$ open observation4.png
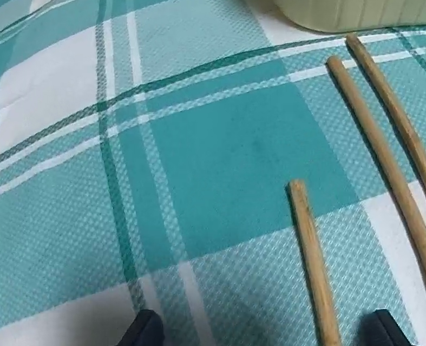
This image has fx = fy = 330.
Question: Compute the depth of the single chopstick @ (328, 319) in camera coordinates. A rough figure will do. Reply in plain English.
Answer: The single chopstick @ (328, 319) sits 10 cm from the camera.

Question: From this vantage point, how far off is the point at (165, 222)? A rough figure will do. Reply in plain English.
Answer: The distance from the camera to the point at (165, 222) is 13 cm.

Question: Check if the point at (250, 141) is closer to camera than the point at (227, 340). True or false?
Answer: false

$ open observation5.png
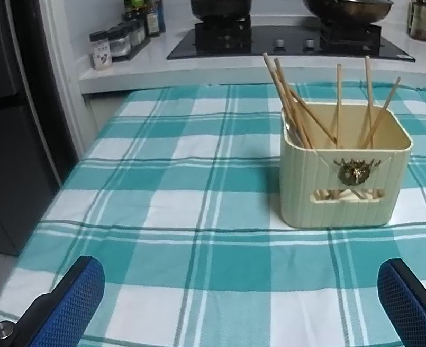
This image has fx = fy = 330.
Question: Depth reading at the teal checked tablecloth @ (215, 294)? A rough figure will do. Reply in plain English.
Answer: The image puts the teal checked tablecloth @ (215, 294) at a depth of 35 cm.

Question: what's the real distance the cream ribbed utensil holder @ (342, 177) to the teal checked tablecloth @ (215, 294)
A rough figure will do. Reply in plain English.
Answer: The teal checked tablecloth @ (215, 294) lies at a distance from the cream ribbed utensil holder @ (342, 177) of about 20 cm.

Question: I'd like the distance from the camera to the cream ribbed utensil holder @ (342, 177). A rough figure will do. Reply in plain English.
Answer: The distance from the camera to the cream ribbed utensil holder @ (342, 177) is 36 cm.

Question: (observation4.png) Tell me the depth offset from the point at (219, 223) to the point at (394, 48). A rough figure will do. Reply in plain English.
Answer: Taking the point at (219, 223) as the reference, the point at (394, 48) is farther away by 4 cm.

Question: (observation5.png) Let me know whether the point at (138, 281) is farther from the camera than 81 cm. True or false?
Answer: false

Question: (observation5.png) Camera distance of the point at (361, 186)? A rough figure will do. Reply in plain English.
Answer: The point at (361, 186) lies at roughly 37 cm from the camera.

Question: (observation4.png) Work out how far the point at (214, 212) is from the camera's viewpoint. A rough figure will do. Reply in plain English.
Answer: From the lens, the point at (214, 212) is about 13 cm away.

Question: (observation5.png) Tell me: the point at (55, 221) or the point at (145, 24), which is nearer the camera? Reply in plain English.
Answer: Of the point at (55, 221) and the point at (145, 24), the lower depth value goes to the point at (55, 221).

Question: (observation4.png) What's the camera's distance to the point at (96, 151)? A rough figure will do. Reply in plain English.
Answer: The camera is separated from the point at (96, 151) by 16 cm.

